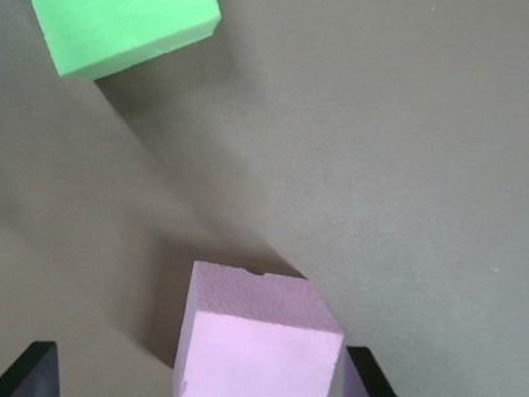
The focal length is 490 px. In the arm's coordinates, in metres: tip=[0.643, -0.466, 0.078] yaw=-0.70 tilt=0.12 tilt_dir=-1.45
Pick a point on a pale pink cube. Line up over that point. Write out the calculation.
Pale pink cube: pixel (260, 342)
Going straight down, the gripper lands at: (199, 340)
Gap right in the image ≈ 0.023 m
Gap up in the image ≈ -0.003 m
Image right, in the arm's axes = (cos(yaw), sin(yaw)) = (cos(-0.70), sin(-0.70)) = (0.765, -0.644)
Image up, in the arm's axes = (-sin(yaw), cos(yaw)) = (0.644, 0.765)
Move = gap right × image right + gap up × image up = 0.023 × (0.765, -0.644) + (-0.003) × (0.644, 0.765) = (0.016, -0.017) m
New position = tip + move = (0.643, -0.466) + (0.016, -0.017) = (0.659, -0.483) m
Distance to move = √(0.016² + (-0.017)²) = 0.023 m
Already lined up (within 0.02 m)? 0.023 ≥ 0.02, so no
